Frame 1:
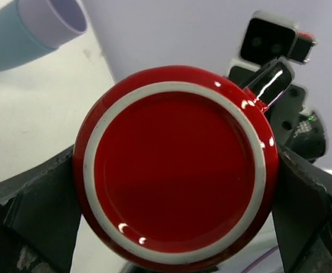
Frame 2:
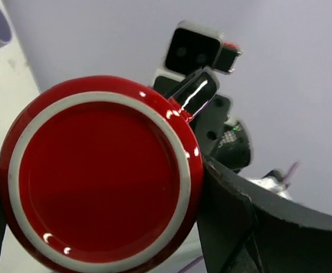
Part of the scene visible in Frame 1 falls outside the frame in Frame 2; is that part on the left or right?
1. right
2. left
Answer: 2
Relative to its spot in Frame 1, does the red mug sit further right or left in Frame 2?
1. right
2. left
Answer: 2
